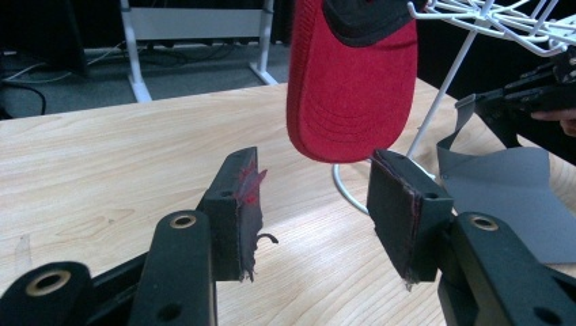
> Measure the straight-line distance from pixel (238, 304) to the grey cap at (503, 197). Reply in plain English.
approx 14.0 inches
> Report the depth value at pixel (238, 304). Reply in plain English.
That's 8.9 inches.
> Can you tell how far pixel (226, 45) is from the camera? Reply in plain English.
83.7 inches, roughly.
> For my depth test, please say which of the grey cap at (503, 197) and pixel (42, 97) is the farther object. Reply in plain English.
Pixel (42, 97) is further away.
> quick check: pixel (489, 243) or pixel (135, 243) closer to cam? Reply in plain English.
Pixel (489, 243) is closer.
